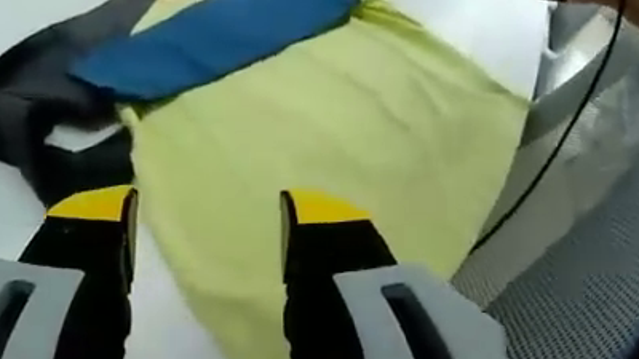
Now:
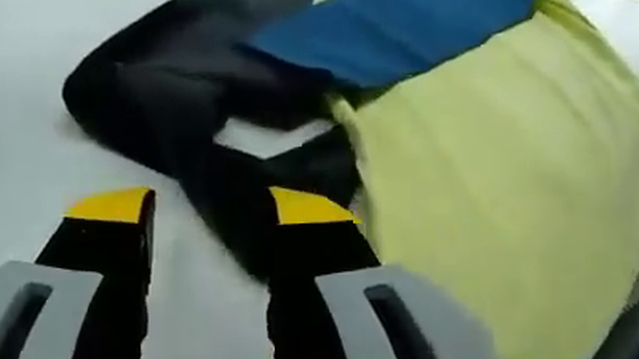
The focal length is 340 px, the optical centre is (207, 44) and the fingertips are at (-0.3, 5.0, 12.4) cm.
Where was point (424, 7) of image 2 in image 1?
[229, 27]
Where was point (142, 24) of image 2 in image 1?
[3, 59]
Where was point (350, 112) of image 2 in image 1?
[133, 117]
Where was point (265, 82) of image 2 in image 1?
[79, 99]
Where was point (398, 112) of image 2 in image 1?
[179, 115]
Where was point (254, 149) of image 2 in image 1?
[72, 146]
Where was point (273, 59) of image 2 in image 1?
[84, 82]
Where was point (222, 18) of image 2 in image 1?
[58, 51]
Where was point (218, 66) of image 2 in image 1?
[49, 89]
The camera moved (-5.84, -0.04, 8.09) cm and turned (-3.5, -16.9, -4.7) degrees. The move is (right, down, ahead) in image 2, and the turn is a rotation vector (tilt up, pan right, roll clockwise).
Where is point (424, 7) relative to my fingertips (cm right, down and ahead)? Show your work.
Match in image 1: (229, 27)
Lens distortion: too large to triangulate
Depth by eye ≈ 23.7 cm
Right of the camera ≈ 17.8 cm
Down from the camera ≈ -3.1 cm
From the fingertips = (right, down, depth) - fingertips = (17.8, -3.1, 23.7) - (-0.3, 5.0, 12.4) = (18.1, -8.1, 11.3) cm
Is that point where the fingertips would close? no
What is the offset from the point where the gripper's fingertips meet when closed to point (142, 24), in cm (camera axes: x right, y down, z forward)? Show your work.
Match in image 1: (3, 59)
Lens distortion: too large to triangulate
Depth by eye ≈ 22.9 cm
Right of the camera = (x - centre x) · depth / focal length = (142 - 207) · 22.9 / 340 = -4.4 cm
Down from the camera = (y - centre y) · depth / focal length = (24 - 44) · 22.9 / 340 = -1.3 cm
From the fingertips = (right, down, depth) - fingertips = (-4.4, -1.3, 22.9) - (-0.3, 5.0, 12.4) = (-4.1, -6.3, 10.5) cm
Is that point where the fingertips would close? no
